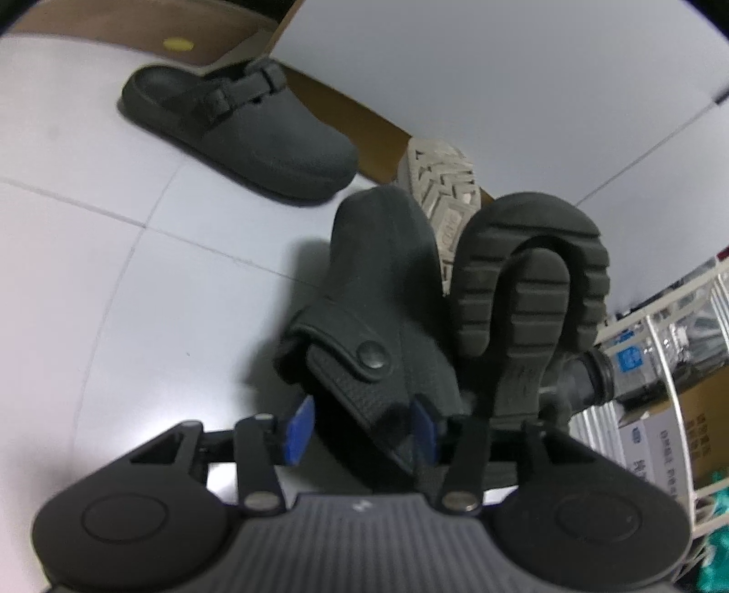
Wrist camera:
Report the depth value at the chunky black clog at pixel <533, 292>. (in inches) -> 6.5 in
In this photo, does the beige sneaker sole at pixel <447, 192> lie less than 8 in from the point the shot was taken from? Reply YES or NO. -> NO
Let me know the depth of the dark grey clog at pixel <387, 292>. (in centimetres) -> 19.8 cm
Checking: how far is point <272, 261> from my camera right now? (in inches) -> 11.2 in
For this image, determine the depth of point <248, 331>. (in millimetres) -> 241 mm
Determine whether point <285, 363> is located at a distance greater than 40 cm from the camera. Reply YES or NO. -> NO
